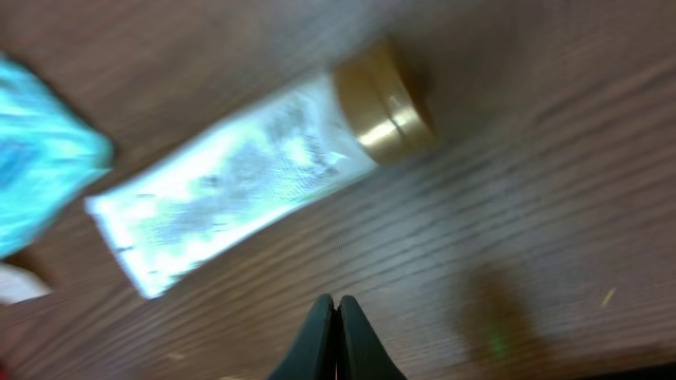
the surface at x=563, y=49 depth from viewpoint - 15 cm.
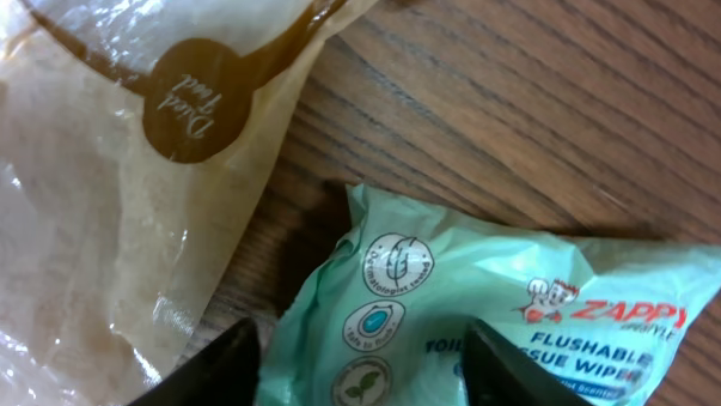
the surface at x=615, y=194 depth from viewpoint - 12 cm.
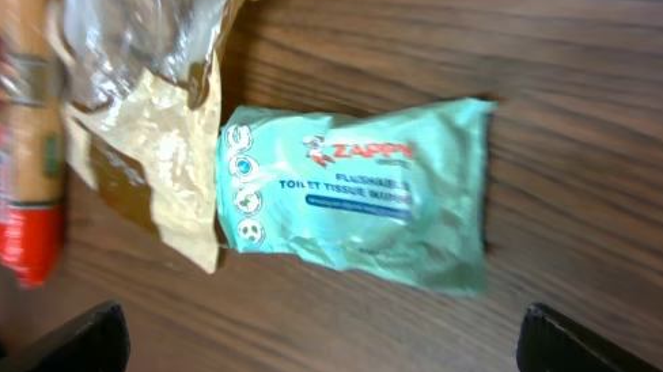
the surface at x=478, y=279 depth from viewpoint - 18 cm.
